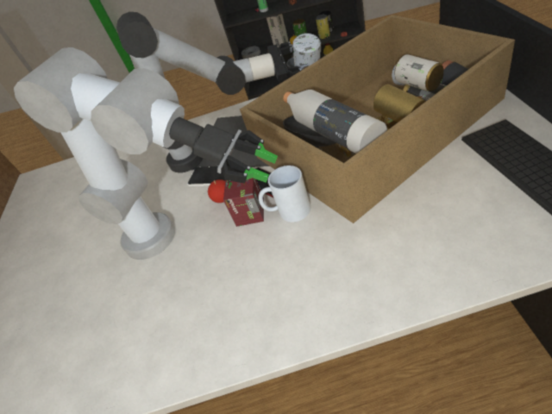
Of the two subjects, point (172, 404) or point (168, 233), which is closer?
point (172, 404)

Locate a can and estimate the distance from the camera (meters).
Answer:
(419, 72), 1.019 meters

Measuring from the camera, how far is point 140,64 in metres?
1.016

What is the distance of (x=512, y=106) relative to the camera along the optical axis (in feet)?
3.490

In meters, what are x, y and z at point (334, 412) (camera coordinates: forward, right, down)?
(1.410, 0.208, 0.730)

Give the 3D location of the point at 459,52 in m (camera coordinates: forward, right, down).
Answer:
(1.108, 0.520, -0.439)

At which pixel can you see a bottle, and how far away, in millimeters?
[335, 120], 907 millimeters

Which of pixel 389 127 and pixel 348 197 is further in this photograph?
pixel 389 127

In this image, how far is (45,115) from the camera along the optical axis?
71.3 cm

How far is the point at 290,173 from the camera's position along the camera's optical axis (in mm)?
966

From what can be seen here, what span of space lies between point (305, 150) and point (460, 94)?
405 millimetres

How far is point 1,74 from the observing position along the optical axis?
7.693 ft

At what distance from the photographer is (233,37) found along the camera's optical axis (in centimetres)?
249.2

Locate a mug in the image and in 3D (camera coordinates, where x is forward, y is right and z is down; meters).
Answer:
(395, 103), at (0.982, 0.298, -0.259)

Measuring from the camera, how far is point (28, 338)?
0.940 metres

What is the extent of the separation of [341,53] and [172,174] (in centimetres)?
62.6

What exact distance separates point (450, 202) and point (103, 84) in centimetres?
74.8

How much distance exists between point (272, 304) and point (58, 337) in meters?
0.495

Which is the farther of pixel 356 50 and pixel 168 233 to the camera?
pixel 356 50

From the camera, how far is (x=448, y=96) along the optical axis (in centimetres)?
91.4
